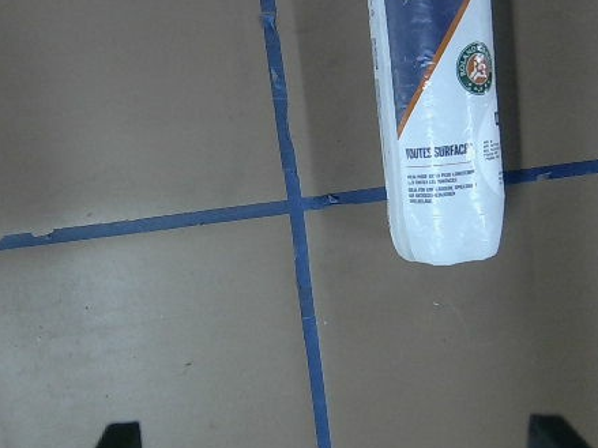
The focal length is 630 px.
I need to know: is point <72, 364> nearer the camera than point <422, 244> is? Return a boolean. false
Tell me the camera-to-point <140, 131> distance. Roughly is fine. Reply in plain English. Around 0.44 m.
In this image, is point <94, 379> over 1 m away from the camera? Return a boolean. false
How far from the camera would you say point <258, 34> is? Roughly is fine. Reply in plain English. Its depth is about 0.43 m.
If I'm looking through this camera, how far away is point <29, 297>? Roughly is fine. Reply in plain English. That's 0.46 m.
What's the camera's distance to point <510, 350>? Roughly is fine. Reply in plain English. 0.48 m or so.
